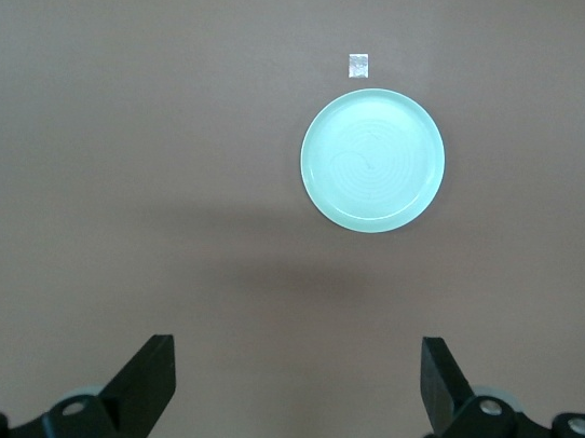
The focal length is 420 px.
Give the straight-line distance between the green plate at column 372, row 161 and the tool tip. Use mm. No need to be exact. Reply in plain English.
It measures 396 mm.
